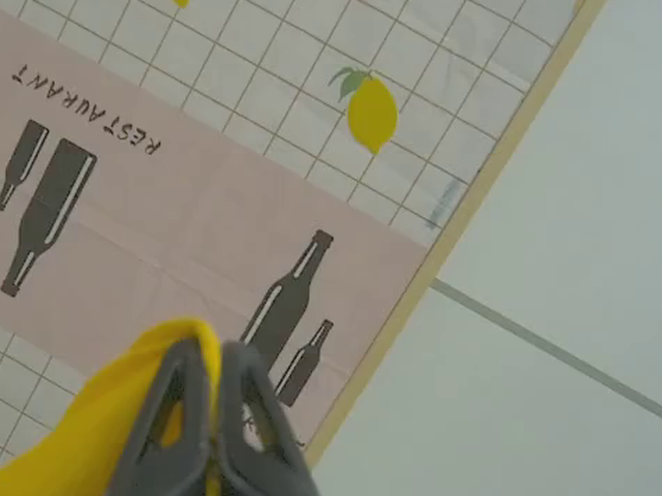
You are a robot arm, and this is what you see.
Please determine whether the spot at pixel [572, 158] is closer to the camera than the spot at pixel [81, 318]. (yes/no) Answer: no
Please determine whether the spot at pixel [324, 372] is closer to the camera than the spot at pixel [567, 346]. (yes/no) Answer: yes
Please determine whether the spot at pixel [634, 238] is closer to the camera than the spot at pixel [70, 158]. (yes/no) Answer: no
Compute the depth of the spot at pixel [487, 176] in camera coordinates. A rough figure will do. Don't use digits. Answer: twenty-eight inches
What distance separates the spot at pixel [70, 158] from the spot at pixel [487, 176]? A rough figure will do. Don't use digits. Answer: sixteen inches
